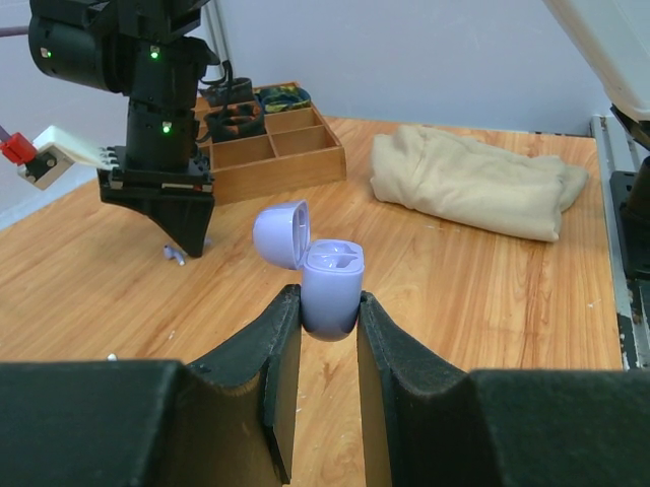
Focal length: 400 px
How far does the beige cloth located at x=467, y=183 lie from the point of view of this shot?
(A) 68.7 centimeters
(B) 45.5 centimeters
(B)
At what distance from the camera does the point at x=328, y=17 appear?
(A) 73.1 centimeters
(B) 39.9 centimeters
(A)
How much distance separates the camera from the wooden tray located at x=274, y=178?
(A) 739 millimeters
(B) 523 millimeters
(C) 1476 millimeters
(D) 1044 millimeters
(B)
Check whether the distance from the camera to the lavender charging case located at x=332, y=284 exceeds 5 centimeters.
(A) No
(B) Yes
(B)
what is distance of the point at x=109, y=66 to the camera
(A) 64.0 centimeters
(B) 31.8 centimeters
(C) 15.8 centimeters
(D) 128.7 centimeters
(B)
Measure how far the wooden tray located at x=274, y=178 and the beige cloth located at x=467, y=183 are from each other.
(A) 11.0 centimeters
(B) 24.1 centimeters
(B)
